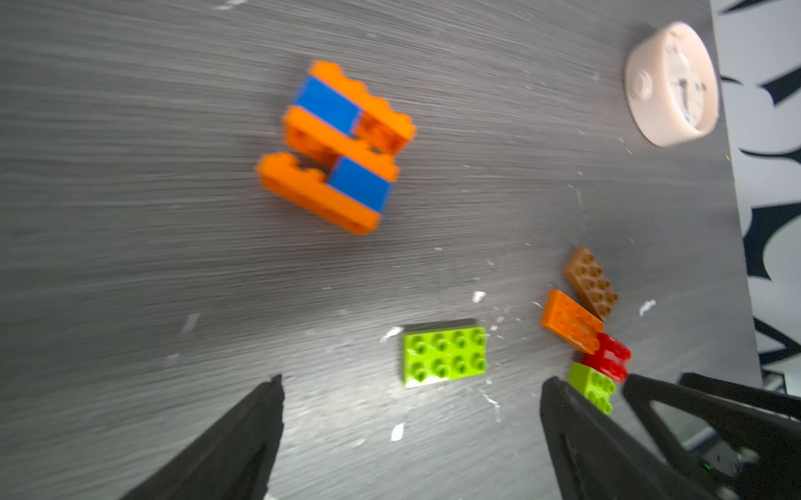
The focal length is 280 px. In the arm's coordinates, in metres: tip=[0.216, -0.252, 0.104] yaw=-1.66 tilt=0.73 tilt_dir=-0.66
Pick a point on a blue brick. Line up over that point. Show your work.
Blue brick: at (351, 179)
Where the gripper would land: (343, 345)
Error right in the image ≈ -0.006 m (as if seen from straight overhead; perspective puts the point's pixel right of the landing spot)
Error up in the image ≈ 0.090 m
Image right, in the arm's axes = (cos(yaw), sin(yaw)) = (cos(-1.66), sin(-1.66)) = (-0.089, -0.996)
Image up, in the arm's axes = (-sin(yaw), cos(yaw)) = (0.996, -0.089)
Move = error right × image right + error up × image up = -0.006 × (-0.089, -0.996) + 0.090 × (0.996, -0.089) = (0.090, -0.002) m
Goal = tip + move = (0.216, -0.252) + (0.090, -0.002) = (0.306, -0.254) m
Length of the move = √(0.090² + (-0.002)²) = 0.090 m
Lined up before the move (within 0.02 m)? 0.090 ≥ 0.02, so no
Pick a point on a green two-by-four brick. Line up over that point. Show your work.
Green two-by-four brick: at (590, 382)
Where the gripper would land: (343, 345)
Error right in the image ≈ 0.209 m
Error up in the image ≈ -0.045 m
Image right, in the arm's axes = (cos(yaw), sin(yaw)) = (cos(-1.66), sin(-1.66)) = (-0.089, -0.996)
Image up, in the arm's axes = (-sin(yaw), cos(yaw)) = (0.996, -0.089)
Move = error right × image right + error up × image up = 0.209 × (-0.089, -0.996) + (-0.045) × (0.996, -0.089) = (-0.063, -0.204) m
Goal = tip + move = (0.216, -0.252) + (-0.063, -0.204) = (0.153, -0.456) m
Length of the move = √((-0.063)² + (-0.204)²) = 0.214 m
Lined up before the move (within 0.02 m)? 0.214 ≥ 0.02, so no
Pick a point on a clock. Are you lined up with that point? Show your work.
Clock: at (668, 73)
Where the gripper would land: (343, 345)
Error right in the image ≈ 0.348 m
Error up in the image ≈ 0.252 m
Image right, in the arm's axes = (cos(yaw), sin(yaw)) = (cos(-1.66), sin(-1.66)) = (-0.089, -0.996)
Image up, in the arm's axes = (-sin(yaw), cos(yaw)) = (0.996, -0.089)
Move = error right × image right + error up × image up = 0.348 × (-0.089, -0.996) + 0.252 × (0.996, -0.089) = (0.220, -0.369) m
Goal = tip + move = (0.216, -0.252) + (0.220, -0.369) = (0.436, -0.621) m
Length of the move = √(0.220² + (-0.369)²) = 0.430 m
Lined up (within 0.02 m)? 0.430 ≥ 0.02, so no
